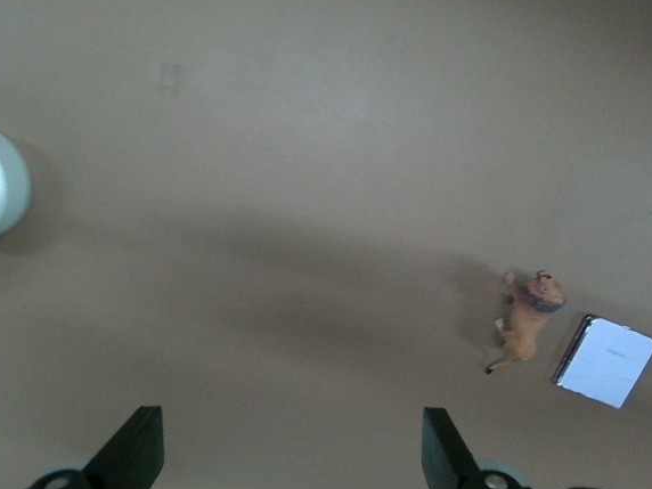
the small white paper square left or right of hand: Right.
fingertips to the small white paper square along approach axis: 30.1 centimeters.
